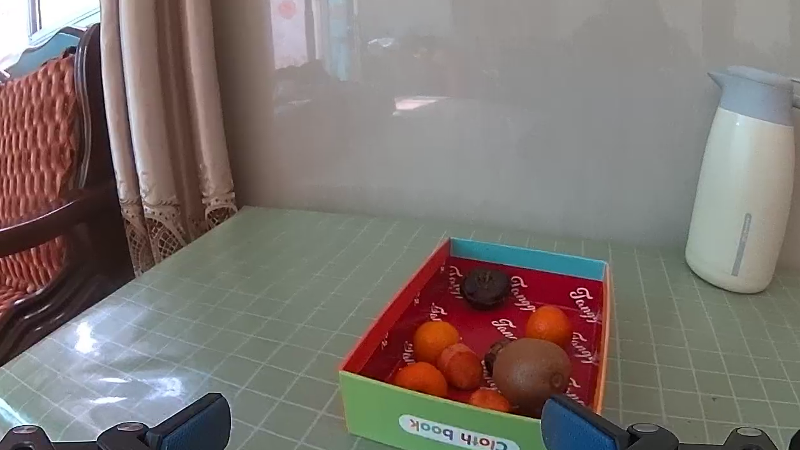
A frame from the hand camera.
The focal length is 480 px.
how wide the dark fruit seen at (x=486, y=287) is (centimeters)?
The dark fruit seen at (x=486, y=287): about 4.9cm.
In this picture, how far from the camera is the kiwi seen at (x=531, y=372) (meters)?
Depth: 0.298m.
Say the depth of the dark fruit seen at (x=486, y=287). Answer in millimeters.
Somewhere near 450mm.
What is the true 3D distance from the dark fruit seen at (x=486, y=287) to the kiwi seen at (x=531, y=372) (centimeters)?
That's roughly 16.1cm.
